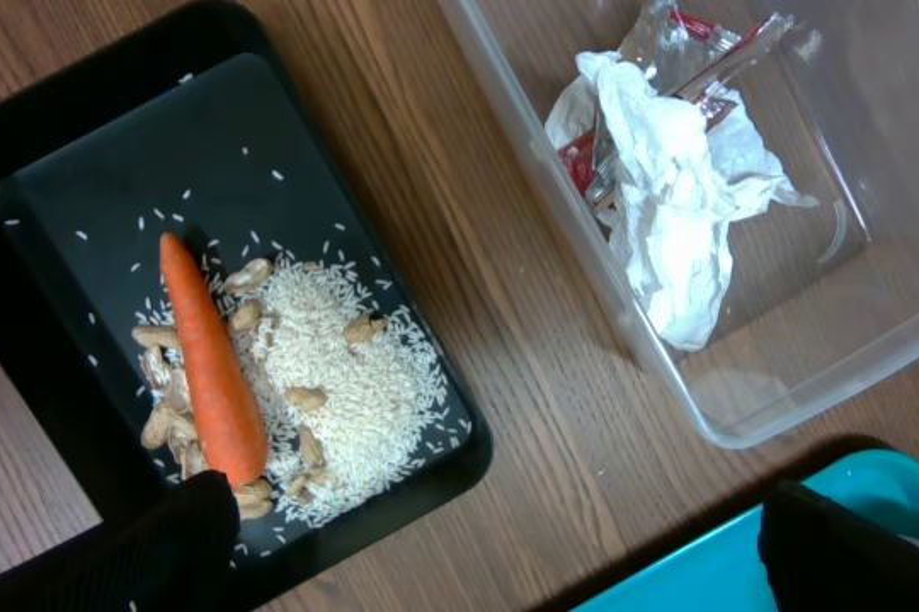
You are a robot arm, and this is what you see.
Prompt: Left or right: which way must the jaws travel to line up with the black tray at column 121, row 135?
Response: left

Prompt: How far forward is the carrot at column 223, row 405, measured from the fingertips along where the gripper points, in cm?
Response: 15.9 centimeters

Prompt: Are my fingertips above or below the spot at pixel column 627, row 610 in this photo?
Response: above

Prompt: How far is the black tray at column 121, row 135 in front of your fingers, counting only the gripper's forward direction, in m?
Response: 0.231 meters

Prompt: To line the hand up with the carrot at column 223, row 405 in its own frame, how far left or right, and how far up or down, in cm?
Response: 14.2 centimeters left, then 9.6 centimeters down

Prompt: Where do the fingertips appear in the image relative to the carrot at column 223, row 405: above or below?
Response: below

